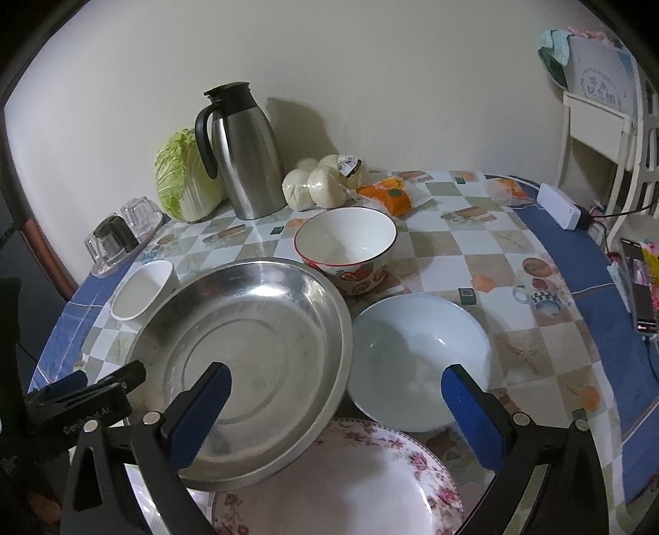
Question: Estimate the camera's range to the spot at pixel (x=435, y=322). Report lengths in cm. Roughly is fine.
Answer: Approximately 21 cm.

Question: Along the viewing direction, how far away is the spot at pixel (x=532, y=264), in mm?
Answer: Approximately 277 mm.

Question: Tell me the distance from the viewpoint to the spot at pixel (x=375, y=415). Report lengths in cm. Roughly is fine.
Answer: Approximately 15 cm.

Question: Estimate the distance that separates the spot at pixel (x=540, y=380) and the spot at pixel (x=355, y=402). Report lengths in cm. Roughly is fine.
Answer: Approximately 19 cm.

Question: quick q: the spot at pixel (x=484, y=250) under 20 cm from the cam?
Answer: No.

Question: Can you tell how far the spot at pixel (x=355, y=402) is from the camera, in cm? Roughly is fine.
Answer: Approximately 15 cm.

